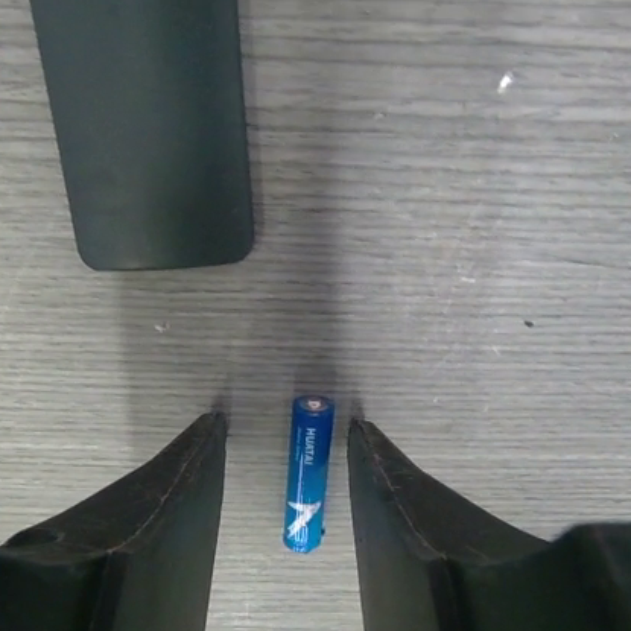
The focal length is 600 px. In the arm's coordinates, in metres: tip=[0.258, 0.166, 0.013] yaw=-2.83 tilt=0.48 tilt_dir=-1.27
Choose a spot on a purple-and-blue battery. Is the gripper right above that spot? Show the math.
Purple-and-blue battery: pixel (312, 417)
Spot straight below the gripper: (284, 428)
Offset right in the image ≈ 0.007 m
Offset up in the image ≈ 0.004 m
Image right, in the arm's axes = (cos(yaw), sin(yaw)) = (cos(-2.83), sin(-2.83)) = (-0.952, -0.307)
Image up, in the arm's axes = (-sin(yaw), cos(yaw)) = (0.307, -0.952)
Move = offset right * image right + offset up * image up = 0.007 * (-0.952, -0.307) + 0.004 * (0.307, -0.952) = (-0.005, -0.006) m
New position = tip + move = (0.258, 0.166) + (-0.005, -0.006) = (0.253, 0.160) m
Length of the move = sqrt((-0.005)^2 + (-0.006)^2) = 0.008 m
Lined up (within 0.02 m)? 0.008 < 0.02, so yes
